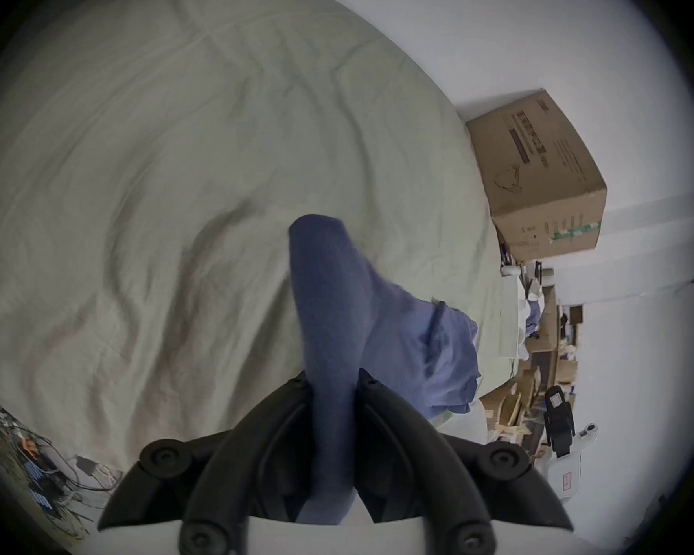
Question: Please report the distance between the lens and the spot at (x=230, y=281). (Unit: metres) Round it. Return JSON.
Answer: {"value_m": 0.16}

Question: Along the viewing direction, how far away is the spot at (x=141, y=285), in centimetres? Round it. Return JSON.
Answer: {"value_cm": 11}

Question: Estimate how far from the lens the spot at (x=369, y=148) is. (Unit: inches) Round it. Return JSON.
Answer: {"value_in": 11}

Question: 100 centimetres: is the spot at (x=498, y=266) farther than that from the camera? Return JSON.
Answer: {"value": false}

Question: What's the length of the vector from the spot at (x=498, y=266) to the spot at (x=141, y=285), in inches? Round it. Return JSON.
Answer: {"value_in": 34}

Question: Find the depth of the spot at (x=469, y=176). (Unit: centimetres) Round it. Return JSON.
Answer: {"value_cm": 61}

